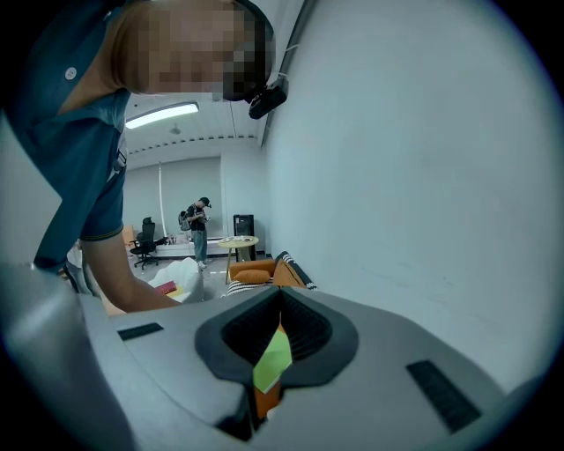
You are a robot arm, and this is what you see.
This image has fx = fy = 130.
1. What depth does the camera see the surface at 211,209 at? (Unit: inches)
117.8 inches
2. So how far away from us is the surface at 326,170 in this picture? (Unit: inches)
24.8 inches
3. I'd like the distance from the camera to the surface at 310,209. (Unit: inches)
33.4 inches
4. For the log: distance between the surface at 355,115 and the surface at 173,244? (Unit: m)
3.967 metres
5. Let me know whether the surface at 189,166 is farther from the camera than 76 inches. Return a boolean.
True
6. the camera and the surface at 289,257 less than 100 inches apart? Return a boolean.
True
